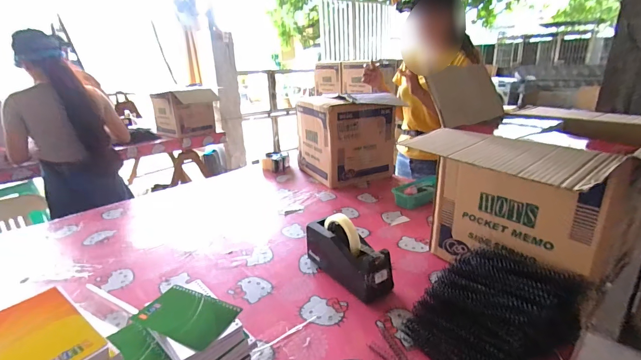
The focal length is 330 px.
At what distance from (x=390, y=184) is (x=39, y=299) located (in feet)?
3.493

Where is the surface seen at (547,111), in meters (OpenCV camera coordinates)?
(0.577, -0.175, 0.837)

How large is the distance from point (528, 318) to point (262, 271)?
49.8 centimetres

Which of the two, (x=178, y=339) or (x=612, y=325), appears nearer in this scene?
(x=178, y=339)

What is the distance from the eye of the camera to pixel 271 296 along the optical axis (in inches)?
25.48

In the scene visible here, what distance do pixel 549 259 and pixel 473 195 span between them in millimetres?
164

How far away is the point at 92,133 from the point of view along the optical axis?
1571 mm

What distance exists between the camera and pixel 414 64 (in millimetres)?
1170

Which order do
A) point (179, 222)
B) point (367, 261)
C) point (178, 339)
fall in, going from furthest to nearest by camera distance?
point (179, 222), point (367, 261), point (178, 339)

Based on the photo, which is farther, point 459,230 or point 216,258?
point 216,258

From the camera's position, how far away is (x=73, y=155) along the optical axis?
62.31 inches

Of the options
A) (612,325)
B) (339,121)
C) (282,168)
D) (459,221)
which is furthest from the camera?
(612,325)

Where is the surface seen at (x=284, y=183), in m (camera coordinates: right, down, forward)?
(-0.138, 0.015, 1.255)

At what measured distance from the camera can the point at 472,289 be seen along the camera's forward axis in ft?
1.738

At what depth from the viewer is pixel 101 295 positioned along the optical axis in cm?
62.0

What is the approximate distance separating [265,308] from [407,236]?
413 millimetres

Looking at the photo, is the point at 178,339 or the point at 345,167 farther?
the point at 345,167

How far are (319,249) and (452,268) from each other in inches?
10.61

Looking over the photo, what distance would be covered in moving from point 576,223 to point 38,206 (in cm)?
292.0

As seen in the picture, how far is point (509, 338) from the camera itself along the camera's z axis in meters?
0.473

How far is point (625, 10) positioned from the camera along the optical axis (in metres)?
1.222

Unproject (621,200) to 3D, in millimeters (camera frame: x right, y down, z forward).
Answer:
(447, 30, 489)

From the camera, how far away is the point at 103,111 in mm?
1582
